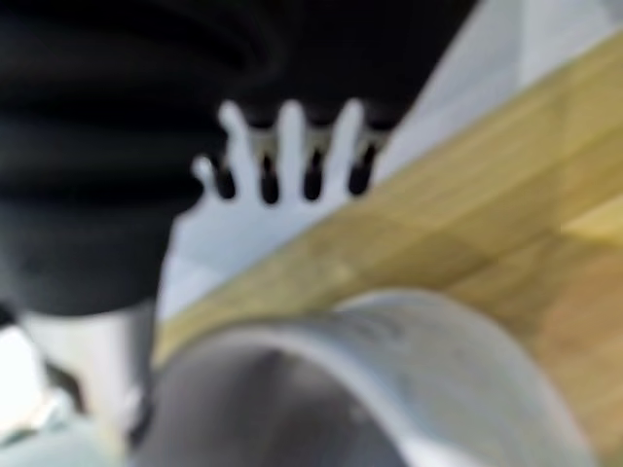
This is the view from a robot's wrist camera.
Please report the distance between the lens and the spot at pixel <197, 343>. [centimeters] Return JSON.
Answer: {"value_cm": 10.0}
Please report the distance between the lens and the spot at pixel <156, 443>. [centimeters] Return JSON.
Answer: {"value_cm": 11.1}
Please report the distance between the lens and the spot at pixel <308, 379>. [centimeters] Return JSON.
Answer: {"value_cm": 15.4}
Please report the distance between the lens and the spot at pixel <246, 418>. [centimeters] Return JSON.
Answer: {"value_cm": 13.7}
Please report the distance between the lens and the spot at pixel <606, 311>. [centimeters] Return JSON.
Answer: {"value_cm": 14.3}
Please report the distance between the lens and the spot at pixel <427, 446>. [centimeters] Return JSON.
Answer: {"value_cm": 6.3}
